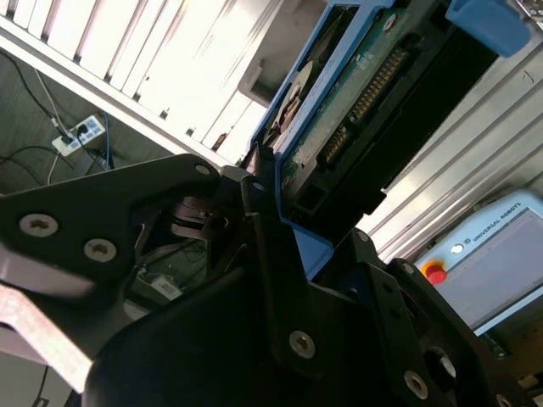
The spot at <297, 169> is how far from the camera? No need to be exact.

135 mm

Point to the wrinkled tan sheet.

I don't see the wrinkled tan sheet anywhere in the frame.

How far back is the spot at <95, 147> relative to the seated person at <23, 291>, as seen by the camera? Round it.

I can't find the seated person in this picture.

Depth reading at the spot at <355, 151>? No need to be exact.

116 mm

